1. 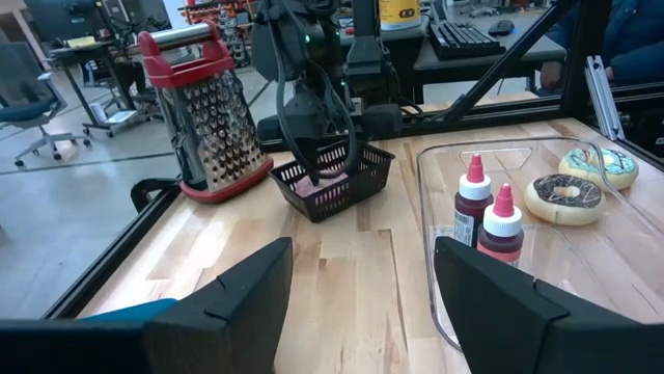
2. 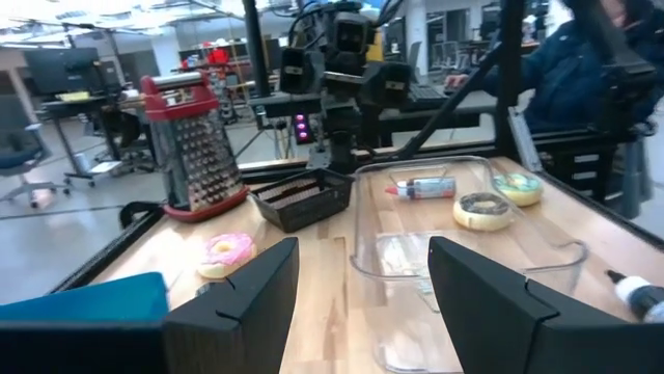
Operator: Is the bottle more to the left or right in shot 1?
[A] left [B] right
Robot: B
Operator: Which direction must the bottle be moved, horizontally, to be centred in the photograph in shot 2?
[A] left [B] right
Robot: A
